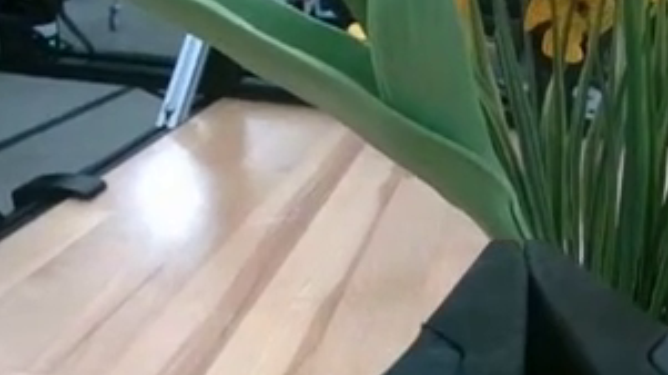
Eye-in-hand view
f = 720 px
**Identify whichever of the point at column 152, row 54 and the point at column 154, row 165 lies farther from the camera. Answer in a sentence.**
I'd go with the point at column 152, row 54.

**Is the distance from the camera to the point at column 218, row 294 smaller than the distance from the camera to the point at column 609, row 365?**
No.

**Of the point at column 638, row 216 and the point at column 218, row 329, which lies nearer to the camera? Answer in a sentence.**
The point at column 638, row 216 is closer to the camera.

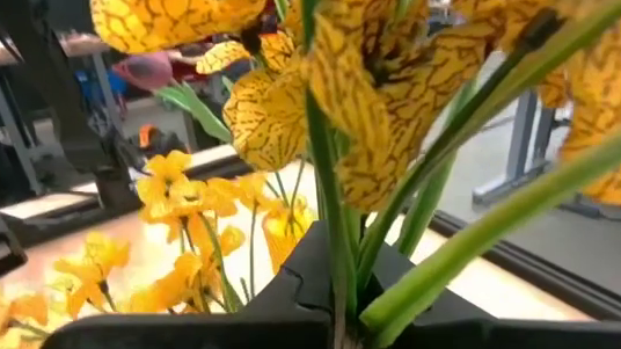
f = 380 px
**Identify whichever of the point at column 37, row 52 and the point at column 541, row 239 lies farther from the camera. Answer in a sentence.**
I'd go with the point at column 541, row 239.

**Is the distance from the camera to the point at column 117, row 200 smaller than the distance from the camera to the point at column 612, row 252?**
Yes.

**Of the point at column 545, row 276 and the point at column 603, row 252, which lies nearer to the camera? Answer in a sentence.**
The point at column 545, row 276 is closer to the camera.

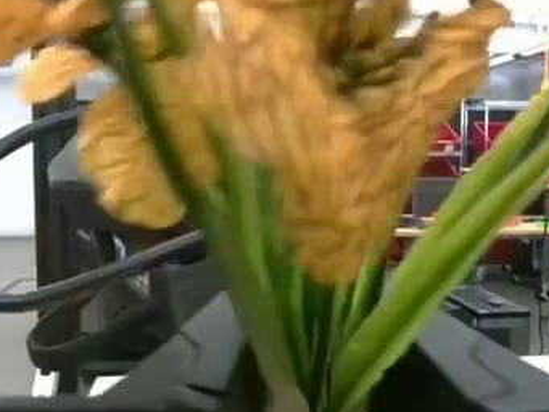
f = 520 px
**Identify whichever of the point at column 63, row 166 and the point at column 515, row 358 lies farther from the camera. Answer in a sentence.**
I'd go with the point at column 63, row 166.

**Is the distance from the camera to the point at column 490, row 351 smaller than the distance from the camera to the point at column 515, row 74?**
Yes.

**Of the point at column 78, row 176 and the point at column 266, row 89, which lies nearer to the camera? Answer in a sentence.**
The point at column 266, row 89 is closer to the camera.

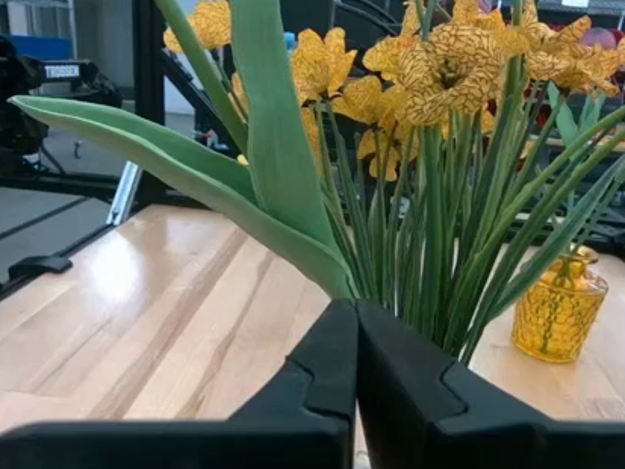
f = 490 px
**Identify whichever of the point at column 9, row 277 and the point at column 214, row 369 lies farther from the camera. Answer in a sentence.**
I'd go with the point at column 9, row 277.

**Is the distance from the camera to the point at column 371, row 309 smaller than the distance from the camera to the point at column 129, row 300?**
Yes.

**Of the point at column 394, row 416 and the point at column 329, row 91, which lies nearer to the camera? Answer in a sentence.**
The point at column 394, row 416 is closer to the camera.

